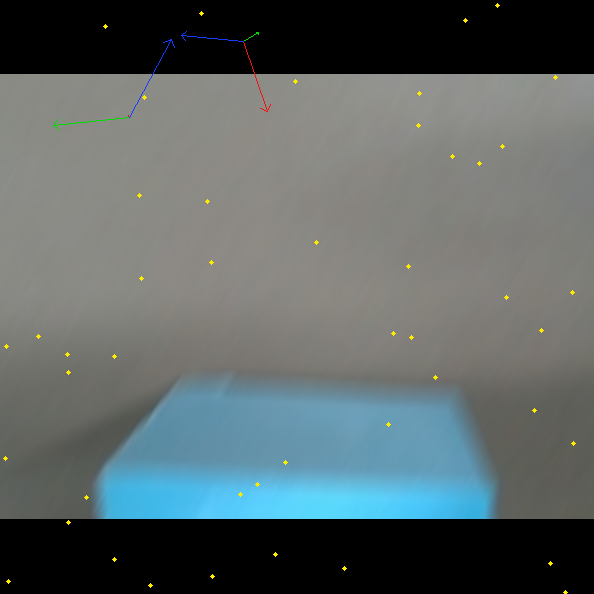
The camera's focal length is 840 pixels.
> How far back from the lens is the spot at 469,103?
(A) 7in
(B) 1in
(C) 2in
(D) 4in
A
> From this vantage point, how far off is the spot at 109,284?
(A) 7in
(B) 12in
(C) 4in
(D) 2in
A
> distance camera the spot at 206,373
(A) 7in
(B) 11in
A
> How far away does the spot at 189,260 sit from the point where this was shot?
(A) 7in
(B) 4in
A
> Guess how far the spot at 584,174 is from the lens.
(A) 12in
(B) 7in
B
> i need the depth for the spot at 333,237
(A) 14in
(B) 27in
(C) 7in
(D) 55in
C
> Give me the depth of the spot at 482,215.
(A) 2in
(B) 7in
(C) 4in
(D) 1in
B
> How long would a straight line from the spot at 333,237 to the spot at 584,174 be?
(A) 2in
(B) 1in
A
